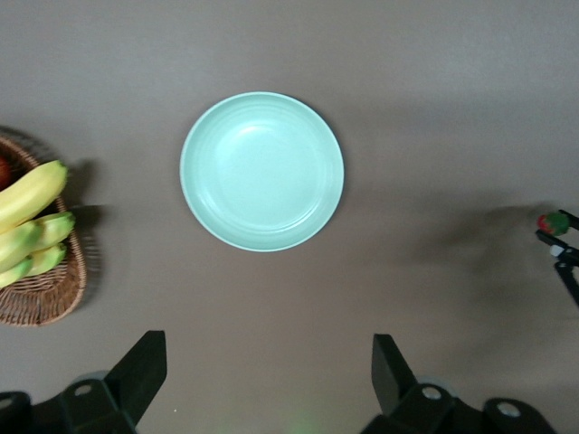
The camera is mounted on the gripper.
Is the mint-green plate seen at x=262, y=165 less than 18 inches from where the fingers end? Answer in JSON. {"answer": true}
